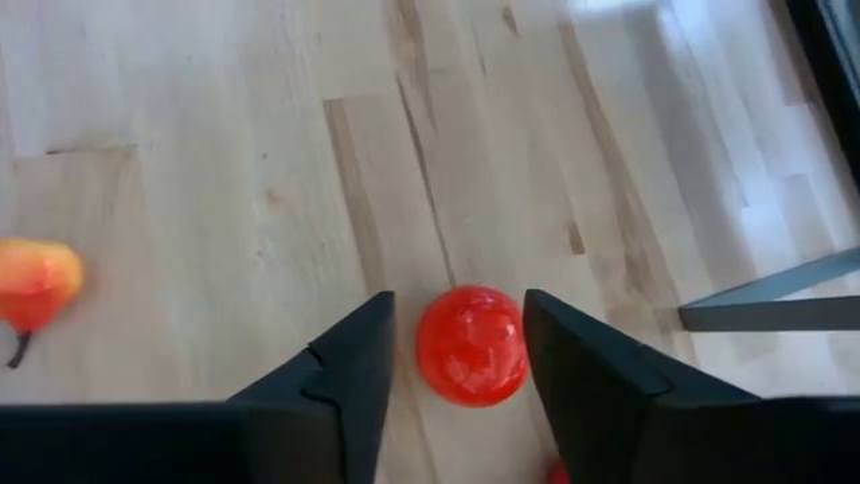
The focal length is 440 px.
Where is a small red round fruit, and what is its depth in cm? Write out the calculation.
Location: (470, 346)
Opposite edges: (472, 285), (472, 405)
Span in pixels = 405 − 285 = 120 px
Actual span ≈ 5.1 cm
Distance = focal length × actual span ÷ span in pixels = 440 × 5.1 ÷ 120 = 18.7 cm
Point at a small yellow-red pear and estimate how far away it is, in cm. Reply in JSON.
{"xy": [34, 285], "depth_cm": 15.5}
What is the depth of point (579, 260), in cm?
25.6
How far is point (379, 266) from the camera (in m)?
0.22
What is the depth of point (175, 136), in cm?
20.2
